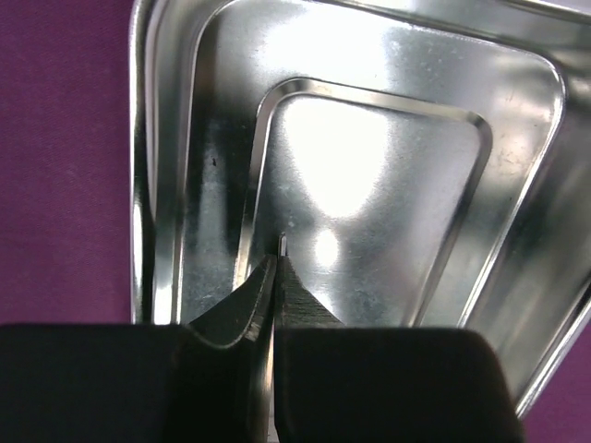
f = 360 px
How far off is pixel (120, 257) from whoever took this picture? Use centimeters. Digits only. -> 14.5
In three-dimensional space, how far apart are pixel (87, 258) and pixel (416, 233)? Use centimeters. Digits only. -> 13.8
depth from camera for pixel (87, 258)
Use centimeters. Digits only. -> 14.3
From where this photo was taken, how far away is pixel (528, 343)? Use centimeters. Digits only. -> 15.5
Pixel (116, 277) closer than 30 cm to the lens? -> yes
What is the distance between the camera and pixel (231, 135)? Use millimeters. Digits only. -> 129
